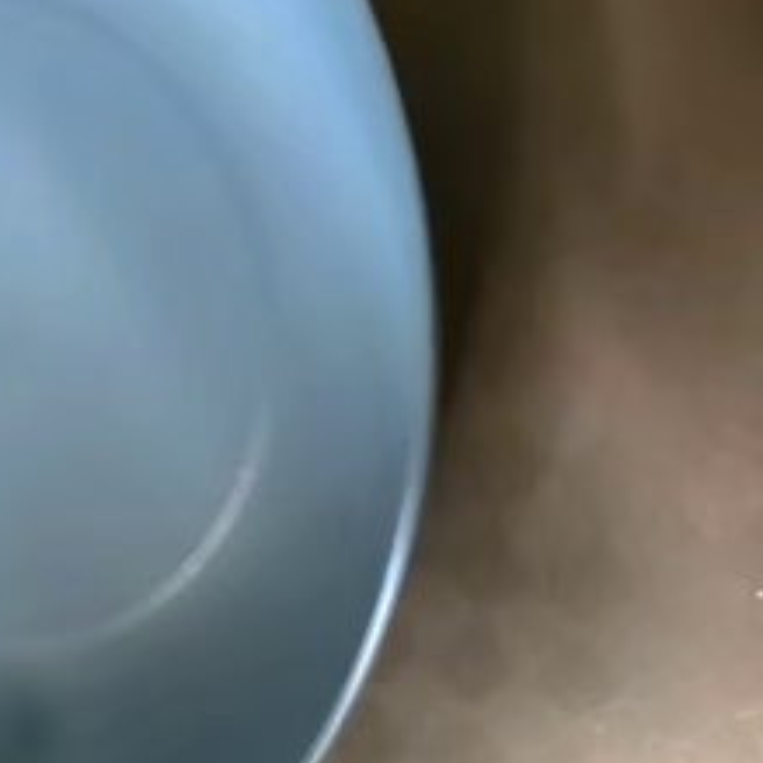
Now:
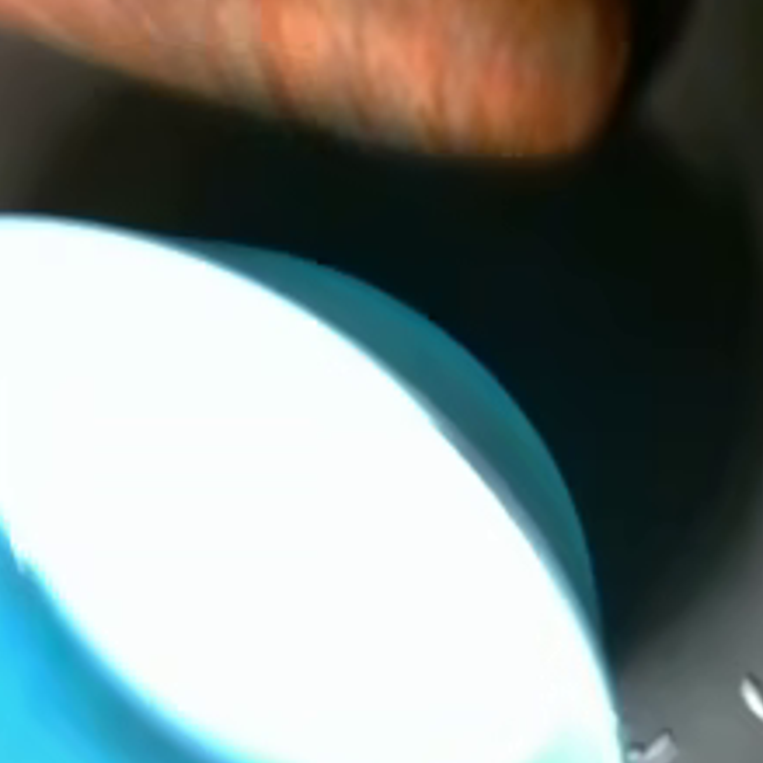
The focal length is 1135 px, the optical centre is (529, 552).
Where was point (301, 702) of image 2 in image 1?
out of view
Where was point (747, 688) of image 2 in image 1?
out of view
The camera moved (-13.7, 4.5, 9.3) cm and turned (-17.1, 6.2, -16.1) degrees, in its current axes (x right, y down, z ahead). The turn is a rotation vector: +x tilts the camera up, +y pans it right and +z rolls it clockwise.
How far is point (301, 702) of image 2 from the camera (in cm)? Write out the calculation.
In image 1: out of view, so can't triangulate
Estimated depth ≈ 17.8 cm
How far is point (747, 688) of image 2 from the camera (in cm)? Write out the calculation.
In image 1: out of view, so can't triangulate
Estimated depth ≈ 16.0 cm
